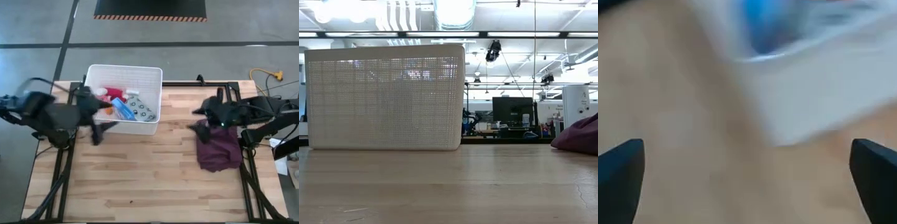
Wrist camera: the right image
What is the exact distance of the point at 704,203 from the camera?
16.79 inches

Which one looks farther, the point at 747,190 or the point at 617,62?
the point at 617,62

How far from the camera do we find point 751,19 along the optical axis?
423 millimetres

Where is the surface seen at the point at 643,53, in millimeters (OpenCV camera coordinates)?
(-178, -99, 564)

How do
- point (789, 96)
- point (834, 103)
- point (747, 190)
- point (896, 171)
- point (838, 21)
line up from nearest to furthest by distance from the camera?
point (896, 171)
point (789, 96)
point (834, 103)
point (747, 190)
point (838, 21)

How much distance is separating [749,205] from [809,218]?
0.072 metres

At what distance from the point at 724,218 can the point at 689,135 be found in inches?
4.99

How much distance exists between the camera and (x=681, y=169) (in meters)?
0.453

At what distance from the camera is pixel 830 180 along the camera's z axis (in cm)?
42.3

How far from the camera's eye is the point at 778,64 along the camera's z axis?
0.894ft

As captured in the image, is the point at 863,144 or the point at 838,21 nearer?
the point at 863,144

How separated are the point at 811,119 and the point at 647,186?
230mm

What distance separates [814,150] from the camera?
1.458 feet

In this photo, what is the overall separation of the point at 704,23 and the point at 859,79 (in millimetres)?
316

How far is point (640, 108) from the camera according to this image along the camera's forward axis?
0.509 m

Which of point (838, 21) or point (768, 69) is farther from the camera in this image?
point (838, 21)

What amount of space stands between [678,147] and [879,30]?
0.977ft

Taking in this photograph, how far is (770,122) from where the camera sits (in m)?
0.365

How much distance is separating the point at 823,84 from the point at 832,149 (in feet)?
0.451

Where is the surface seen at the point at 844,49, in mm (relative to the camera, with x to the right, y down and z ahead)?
(82, -53, 293)

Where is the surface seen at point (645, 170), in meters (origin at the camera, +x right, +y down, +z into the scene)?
(-0.140, 0.080, 0.458)

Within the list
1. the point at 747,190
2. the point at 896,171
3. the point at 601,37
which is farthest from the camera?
the point at 601,37

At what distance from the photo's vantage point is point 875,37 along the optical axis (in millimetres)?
298
